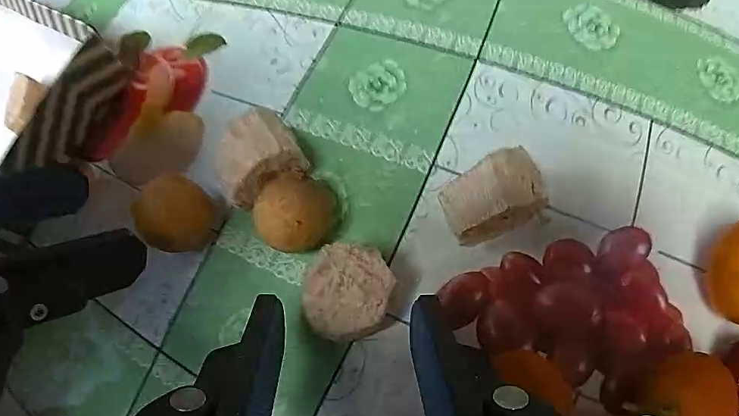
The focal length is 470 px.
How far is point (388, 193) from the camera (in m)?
0.15
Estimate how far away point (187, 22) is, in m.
0.21
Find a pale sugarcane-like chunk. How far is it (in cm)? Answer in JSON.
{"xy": [257, 148], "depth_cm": 13.5}
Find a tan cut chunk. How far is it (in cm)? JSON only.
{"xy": [497, 195], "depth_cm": 11.5}
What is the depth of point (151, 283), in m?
0.16
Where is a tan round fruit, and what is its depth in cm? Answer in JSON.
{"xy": [295, 209], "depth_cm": 13.2}
